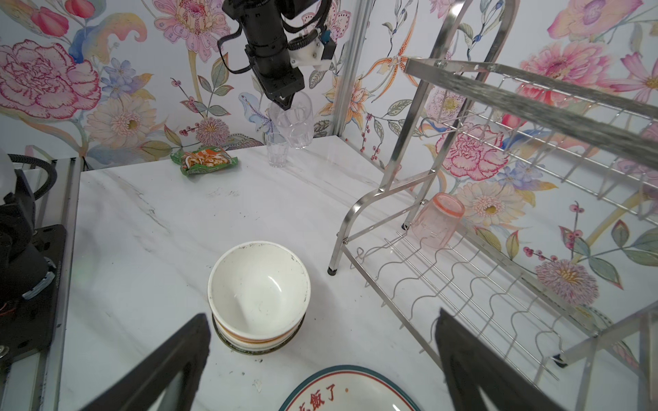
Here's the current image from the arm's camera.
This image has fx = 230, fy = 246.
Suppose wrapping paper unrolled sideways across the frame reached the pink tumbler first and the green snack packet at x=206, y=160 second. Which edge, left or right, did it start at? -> Right
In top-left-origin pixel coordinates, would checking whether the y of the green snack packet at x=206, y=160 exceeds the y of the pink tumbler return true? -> No
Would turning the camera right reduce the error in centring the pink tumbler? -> Yes
